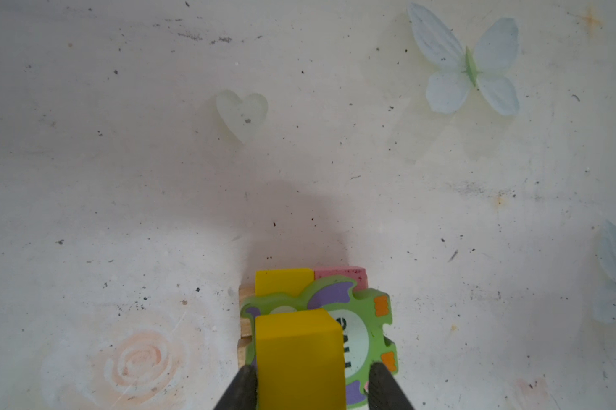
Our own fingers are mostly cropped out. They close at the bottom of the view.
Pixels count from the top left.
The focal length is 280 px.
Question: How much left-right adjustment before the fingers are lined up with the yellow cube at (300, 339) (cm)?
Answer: 0.4 centimeters left

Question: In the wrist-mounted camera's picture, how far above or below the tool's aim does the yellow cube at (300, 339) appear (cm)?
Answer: 1.1 centimeters up

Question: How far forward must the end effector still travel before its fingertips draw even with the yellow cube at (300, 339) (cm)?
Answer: 0.8 centimeters

